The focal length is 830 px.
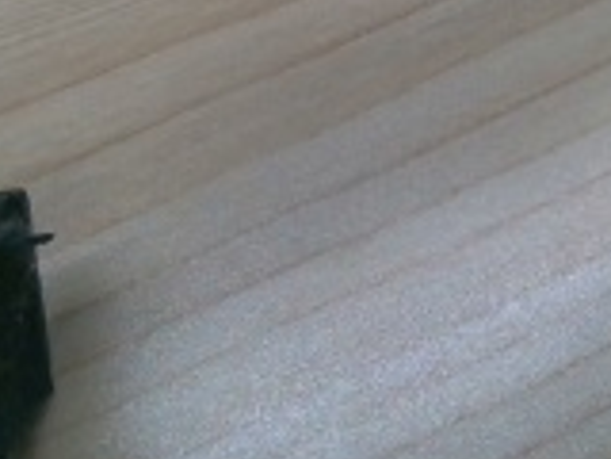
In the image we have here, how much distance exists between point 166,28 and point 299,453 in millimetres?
60

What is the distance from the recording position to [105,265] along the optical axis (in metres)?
0.102

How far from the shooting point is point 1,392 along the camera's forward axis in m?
0.080

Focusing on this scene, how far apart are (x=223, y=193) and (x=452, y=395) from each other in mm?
37

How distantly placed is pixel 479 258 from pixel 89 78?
5.7 centimetres

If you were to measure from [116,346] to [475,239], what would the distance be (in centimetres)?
4.4

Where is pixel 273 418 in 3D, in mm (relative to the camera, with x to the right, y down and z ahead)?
(-3, 21, 94)

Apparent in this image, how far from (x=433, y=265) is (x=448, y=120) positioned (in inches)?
0.80

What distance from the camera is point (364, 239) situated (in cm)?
10.2

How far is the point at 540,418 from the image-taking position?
0.092 metres

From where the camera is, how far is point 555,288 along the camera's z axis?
98mm

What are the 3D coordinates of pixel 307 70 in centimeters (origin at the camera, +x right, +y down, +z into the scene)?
(0.0, -2.2, 11.1)

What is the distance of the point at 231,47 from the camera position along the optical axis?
11.3cm

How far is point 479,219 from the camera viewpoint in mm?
102

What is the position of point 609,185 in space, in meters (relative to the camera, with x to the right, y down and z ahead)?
(0.038, -0.006, 0.102)

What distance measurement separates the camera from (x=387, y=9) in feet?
0.376

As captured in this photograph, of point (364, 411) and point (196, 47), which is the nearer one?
point (364, 411)

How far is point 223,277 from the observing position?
10.1cm

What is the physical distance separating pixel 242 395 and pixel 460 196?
0.117 ft
